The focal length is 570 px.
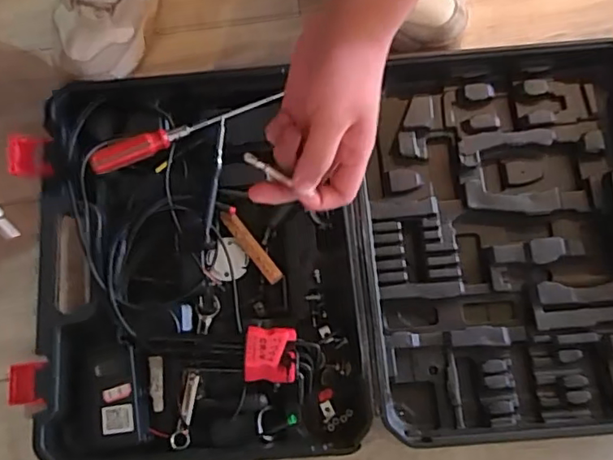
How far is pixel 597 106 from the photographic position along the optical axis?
0.687m

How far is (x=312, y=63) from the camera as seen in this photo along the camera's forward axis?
0.405 meters

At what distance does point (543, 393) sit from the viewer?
59.0 centimetres

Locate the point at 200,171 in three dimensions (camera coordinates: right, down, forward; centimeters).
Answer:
(-11.7, -6.4, 62.6)

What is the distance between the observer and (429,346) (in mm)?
592

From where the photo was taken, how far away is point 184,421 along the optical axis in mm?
568

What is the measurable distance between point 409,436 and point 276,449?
132 millimetres

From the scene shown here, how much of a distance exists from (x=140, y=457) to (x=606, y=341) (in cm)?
48.9

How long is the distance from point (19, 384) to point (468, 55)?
2.013ft

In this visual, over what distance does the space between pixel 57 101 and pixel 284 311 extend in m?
0.346

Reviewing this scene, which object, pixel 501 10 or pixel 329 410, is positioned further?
pixel 501 10

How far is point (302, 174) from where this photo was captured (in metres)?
0.414

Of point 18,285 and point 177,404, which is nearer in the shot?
point 177,404

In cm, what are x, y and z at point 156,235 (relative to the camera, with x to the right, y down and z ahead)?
(-15.9, 0.6, 60.1)

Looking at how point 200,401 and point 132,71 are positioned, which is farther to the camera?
point 132,71

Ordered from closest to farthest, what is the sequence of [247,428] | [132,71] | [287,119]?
[287,119] < [247,428] < [132,71]

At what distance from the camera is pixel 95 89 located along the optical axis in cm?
64.9

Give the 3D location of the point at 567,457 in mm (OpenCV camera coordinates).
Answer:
(271, 238, 596)

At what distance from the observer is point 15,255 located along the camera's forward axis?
0.659m

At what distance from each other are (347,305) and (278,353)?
0.096 metres

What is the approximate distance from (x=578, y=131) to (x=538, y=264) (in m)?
0.171

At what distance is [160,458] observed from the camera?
549 millimetres

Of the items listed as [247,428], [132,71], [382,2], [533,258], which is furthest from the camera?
[132,71]
